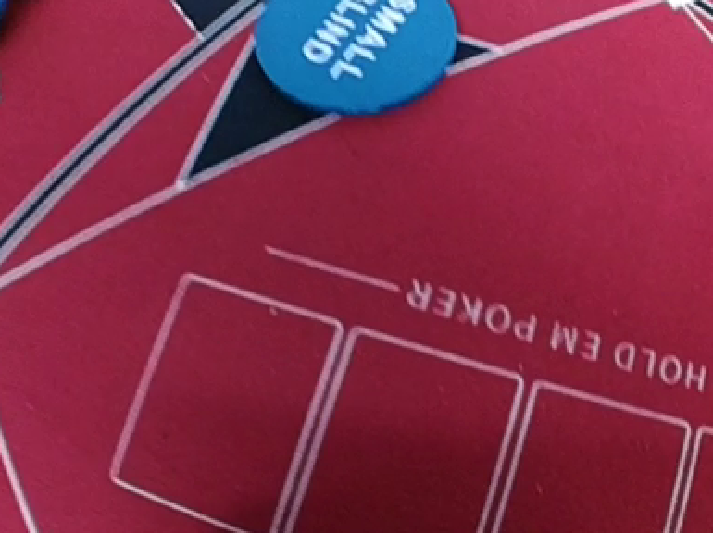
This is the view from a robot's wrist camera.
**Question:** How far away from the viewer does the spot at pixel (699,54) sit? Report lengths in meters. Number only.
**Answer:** 0.145

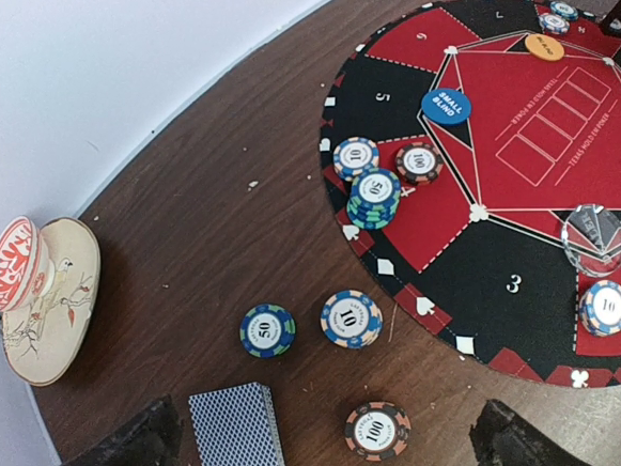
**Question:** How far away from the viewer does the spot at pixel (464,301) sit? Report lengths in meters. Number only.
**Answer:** 0.242

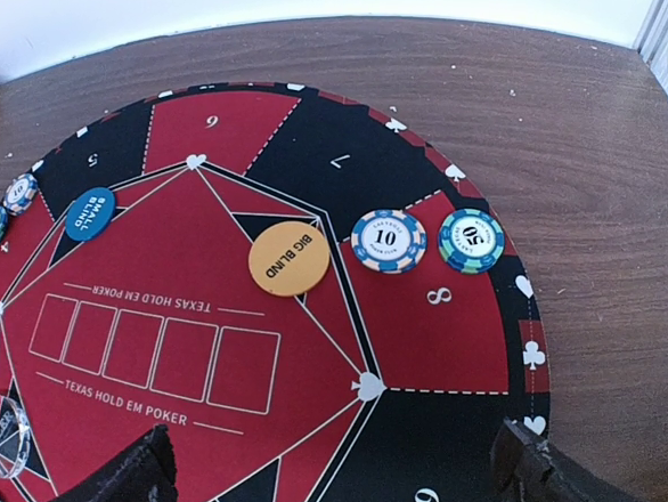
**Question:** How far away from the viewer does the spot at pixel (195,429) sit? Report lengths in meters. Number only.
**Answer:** 0.186

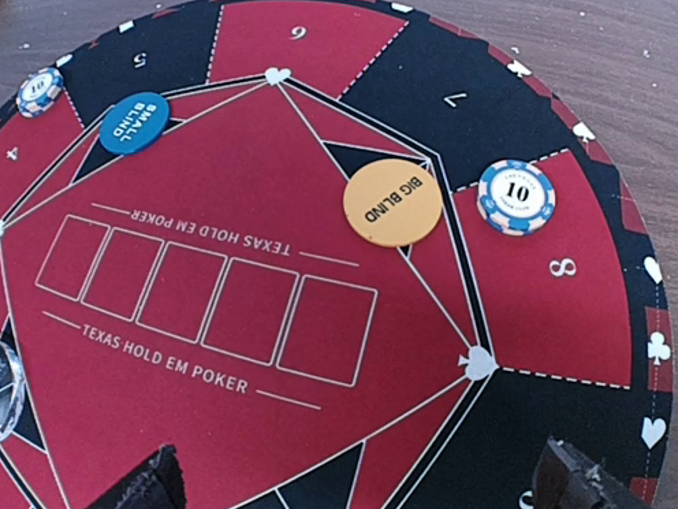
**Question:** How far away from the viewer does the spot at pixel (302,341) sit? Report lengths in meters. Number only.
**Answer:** 0.203

